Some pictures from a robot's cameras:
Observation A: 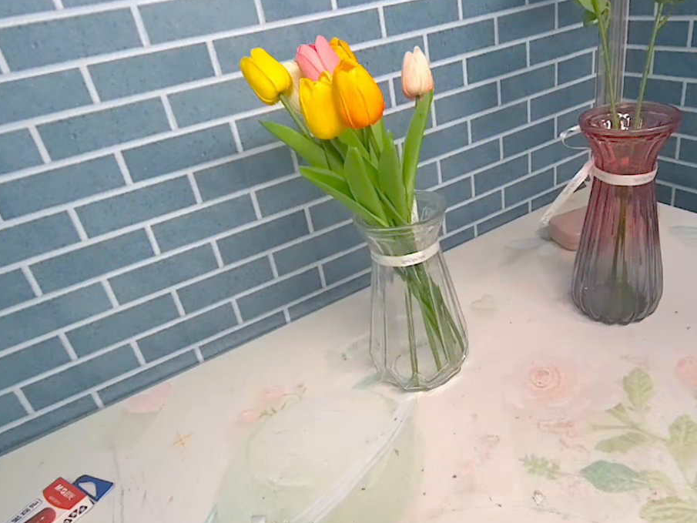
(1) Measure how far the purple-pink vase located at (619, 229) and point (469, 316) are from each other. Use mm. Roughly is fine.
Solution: 203 millimeters
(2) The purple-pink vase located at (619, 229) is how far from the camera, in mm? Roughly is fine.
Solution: 526 millimeters
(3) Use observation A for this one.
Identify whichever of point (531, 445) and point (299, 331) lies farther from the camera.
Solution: point (299, 331)
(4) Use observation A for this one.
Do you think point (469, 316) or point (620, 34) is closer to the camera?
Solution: point (469, 316)
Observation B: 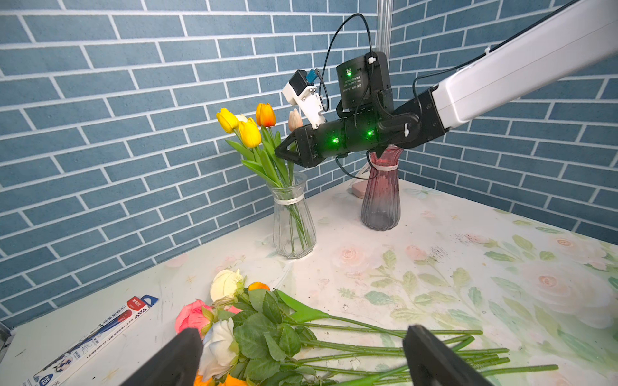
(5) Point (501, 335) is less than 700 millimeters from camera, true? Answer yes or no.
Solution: yes
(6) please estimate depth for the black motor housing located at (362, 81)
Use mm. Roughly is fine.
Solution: 313 millimeters
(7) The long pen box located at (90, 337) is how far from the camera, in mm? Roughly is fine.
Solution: 406 millimeters
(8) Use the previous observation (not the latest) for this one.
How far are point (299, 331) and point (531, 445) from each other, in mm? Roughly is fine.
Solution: 333 millimeters
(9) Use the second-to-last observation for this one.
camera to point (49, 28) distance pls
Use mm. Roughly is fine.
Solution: 530 millimeters
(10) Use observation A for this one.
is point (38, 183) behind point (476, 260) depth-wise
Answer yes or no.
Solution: no
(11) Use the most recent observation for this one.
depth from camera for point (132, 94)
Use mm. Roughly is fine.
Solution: 450 millimeters
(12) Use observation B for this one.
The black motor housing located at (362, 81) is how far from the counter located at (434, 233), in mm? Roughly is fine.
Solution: 413 millimeters
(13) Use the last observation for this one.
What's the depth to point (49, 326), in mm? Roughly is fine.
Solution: 440 millimeters
